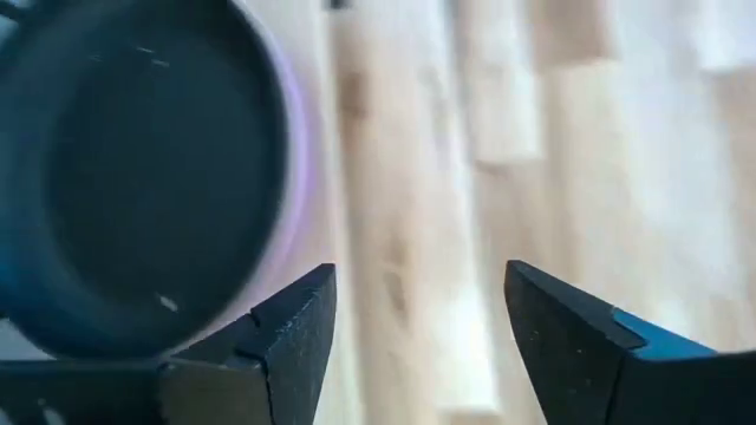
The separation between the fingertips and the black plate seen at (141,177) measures 181 mm.
